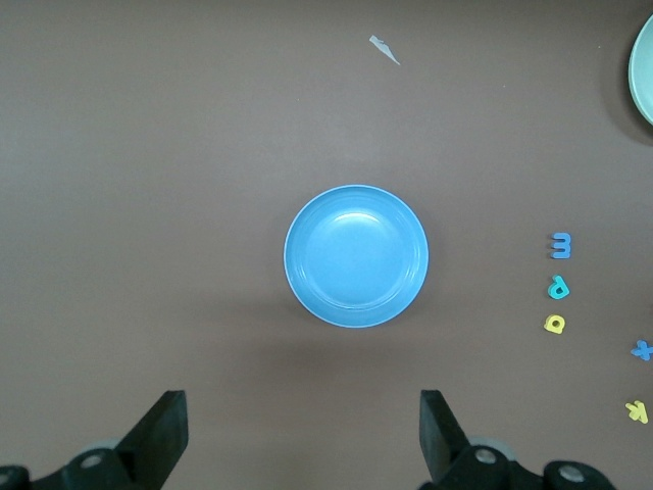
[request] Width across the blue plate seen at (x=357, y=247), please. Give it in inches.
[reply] About 7.7 inches.
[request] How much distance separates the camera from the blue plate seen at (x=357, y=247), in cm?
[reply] About 55.8 centimeters.
